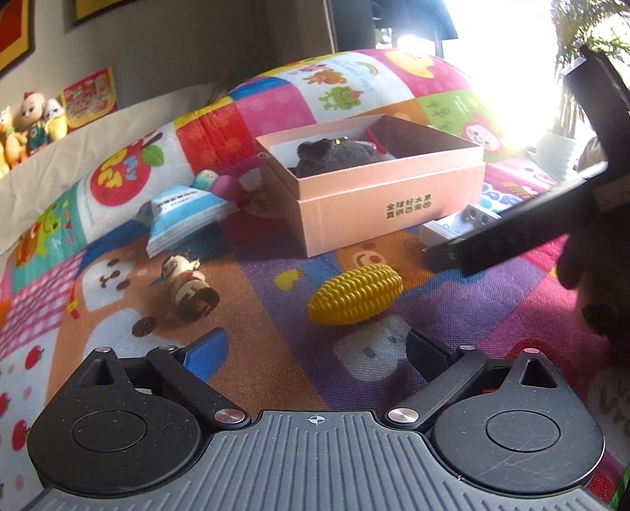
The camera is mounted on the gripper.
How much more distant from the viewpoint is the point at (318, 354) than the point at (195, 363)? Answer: 6.1 centimeters.
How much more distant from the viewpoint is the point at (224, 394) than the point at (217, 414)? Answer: 8.4 centimeters.
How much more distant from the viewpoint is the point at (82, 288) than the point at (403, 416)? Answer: 18.8 centimeters.
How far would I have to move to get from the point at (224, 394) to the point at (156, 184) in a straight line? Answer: 34.5 centimeters.
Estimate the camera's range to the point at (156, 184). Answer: 37.4 centimeters.
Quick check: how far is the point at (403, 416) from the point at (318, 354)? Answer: 10.5 centimeters.
